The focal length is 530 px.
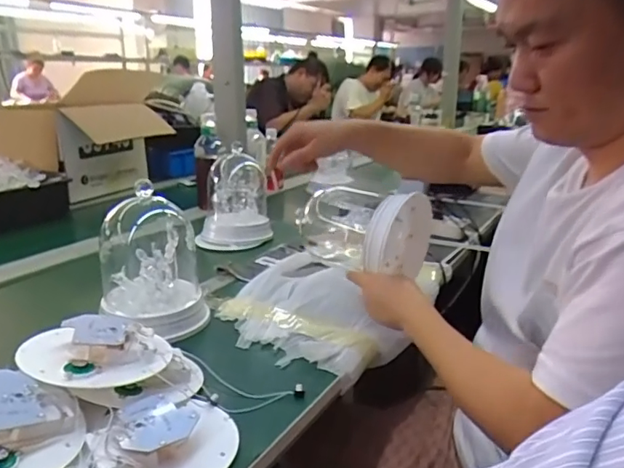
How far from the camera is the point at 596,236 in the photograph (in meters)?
0.47

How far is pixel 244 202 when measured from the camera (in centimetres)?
112.8

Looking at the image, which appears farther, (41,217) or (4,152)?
(4,152)

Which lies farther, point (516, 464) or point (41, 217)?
point (41, 217)

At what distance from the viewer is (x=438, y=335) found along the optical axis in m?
0.61

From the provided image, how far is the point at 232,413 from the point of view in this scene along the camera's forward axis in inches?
22.06

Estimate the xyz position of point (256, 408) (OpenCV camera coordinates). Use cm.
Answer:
(-6.0, 18.8, 57.0)

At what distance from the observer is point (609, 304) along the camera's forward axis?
456 millimetres

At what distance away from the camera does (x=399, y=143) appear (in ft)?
2.67

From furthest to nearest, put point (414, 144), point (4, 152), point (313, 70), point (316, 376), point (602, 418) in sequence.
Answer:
point (313, 70) > point (4, 152) > point (414, 144) > point (316, 376) > point (602, 418)

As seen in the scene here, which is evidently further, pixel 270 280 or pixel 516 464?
pixel 270 280

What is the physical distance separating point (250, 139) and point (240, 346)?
0.83 meters

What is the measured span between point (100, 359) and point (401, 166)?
53.3 cm

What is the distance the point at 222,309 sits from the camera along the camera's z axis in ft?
2.65

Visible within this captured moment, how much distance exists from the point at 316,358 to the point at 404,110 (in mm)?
2228

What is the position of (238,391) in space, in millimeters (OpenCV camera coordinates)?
(-83, 176, 594)

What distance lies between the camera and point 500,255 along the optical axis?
2.248ft

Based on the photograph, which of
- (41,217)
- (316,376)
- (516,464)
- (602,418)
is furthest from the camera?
(41,217)

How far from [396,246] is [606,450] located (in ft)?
1.77

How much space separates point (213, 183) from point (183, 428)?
2.368 ft

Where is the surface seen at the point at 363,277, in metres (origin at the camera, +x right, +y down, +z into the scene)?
(0.069, 0.059, 0.717)

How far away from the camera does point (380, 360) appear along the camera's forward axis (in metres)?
0.72

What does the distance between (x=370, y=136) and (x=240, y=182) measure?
0.38m
